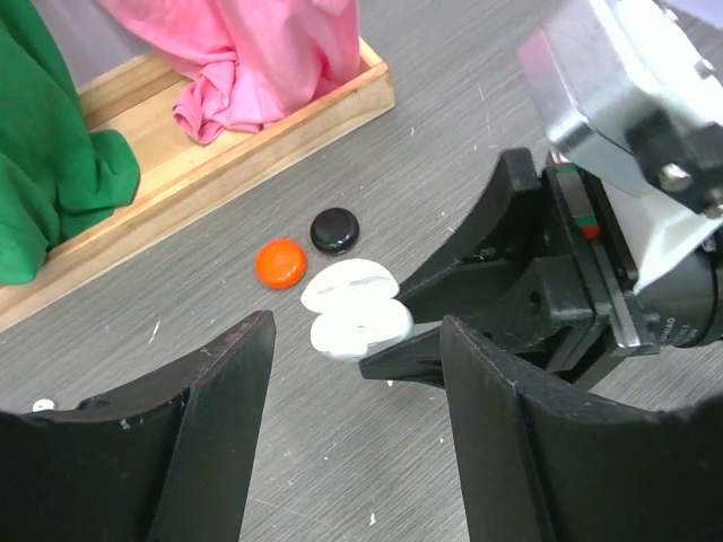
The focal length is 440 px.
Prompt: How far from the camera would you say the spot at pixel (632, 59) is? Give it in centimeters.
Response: Its depth is about 9.1 centimeters.

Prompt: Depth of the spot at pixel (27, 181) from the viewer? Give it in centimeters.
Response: Close to 38.3 centimeters.

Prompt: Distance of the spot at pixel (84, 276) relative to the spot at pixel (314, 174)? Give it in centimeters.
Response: Close to 26.8 centimeters.

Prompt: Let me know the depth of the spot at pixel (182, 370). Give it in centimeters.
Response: It's roughly 9.3 centimeters from the lens.

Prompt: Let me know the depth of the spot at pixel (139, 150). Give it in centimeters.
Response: Its depth is about 54.3 centimeters.

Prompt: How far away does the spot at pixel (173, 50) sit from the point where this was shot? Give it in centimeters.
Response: It's 51.7 centimeters away.

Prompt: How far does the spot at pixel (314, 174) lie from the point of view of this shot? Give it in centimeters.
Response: Somewhere near 48.5 centimeters.

